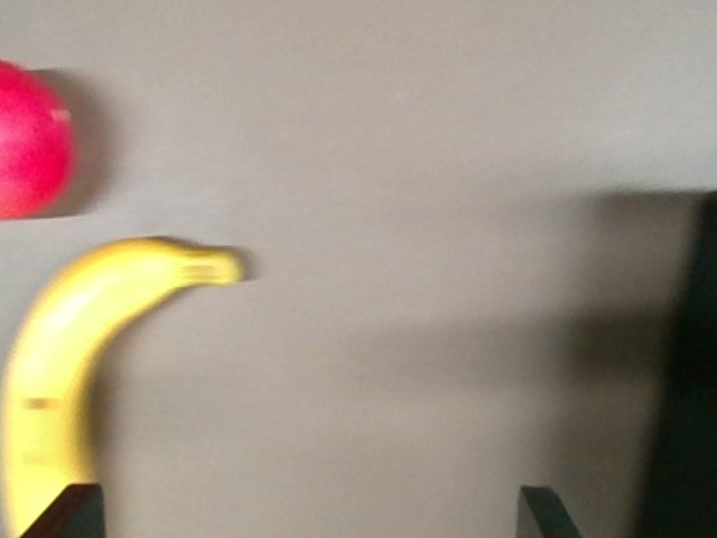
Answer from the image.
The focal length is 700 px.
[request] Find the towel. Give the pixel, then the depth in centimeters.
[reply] I don't see the towel anywhere in the frame.
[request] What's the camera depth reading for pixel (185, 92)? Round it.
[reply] 35cm from the camera.
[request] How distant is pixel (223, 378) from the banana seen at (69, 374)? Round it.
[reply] Somewhere around 7cm.
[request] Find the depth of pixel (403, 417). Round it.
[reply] 36cm.
